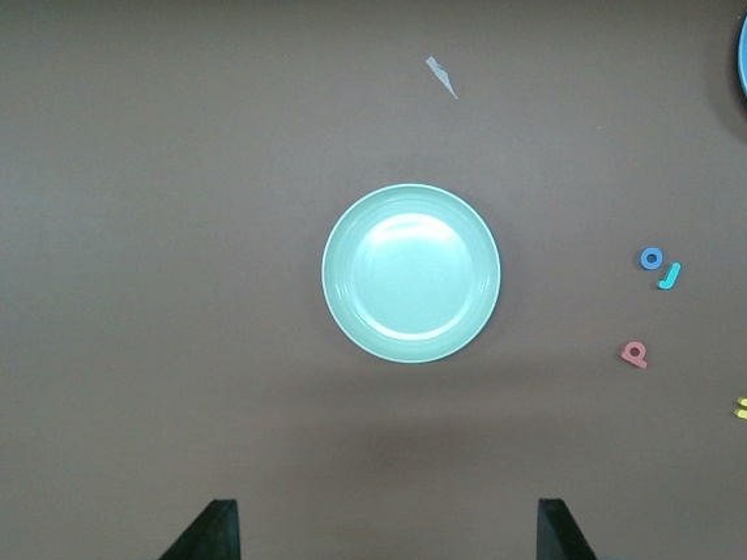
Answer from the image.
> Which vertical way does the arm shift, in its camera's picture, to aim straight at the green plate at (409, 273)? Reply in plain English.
The gripper should go up.
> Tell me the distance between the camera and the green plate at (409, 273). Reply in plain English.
It's roughly 57.8 centimetres from the lens.
